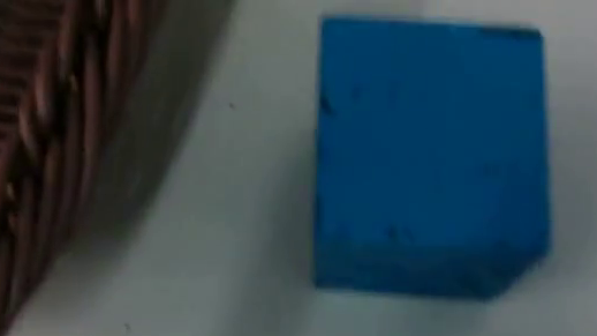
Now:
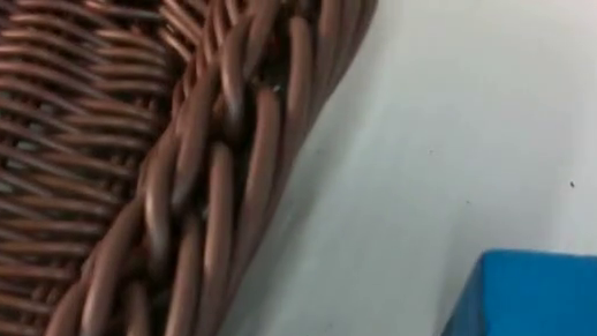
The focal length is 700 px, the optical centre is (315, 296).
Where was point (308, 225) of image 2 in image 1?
[233, 18]
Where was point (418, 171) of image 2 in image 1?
out of view
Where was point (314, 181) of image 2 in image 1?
out of view
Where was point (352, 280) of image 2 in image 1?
[266, 61]
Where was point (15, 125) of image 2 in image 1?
out of view
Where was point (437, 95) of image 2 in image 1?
out of view
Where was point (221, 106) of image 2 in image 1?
out of view
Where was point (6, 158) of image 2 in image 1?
out of view
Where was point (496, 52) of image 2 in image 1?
out of view
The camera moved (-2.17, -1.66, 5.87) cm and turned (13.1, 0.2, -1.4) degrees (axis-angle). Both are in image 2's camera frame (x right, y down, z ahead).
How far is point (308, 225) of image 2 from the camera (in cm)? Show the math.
In image 1: (233, 18)
Lens distortion: small
Without the rotation = (233, 18) rotated by (-13.1, -0.2, 1.4) degrees = (240, 189)
Disparity in x = 240 − 308 = -68 px
Pixels from centre = 240 − 315 = -75 px
Depth = (focal length × move right − pixels from centre × move ahead) / disparity = (700 × (-2.17) − (-75) × 5.87) / (-68) = (-1519 − (-440.25)) / (-68) = -1078.75 / (-68) = 15.9 cm
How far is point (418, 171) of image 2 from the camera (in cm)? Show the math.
In image 1: out of view, so can't triangulate
Depth by eye ≈ 16.6 cm
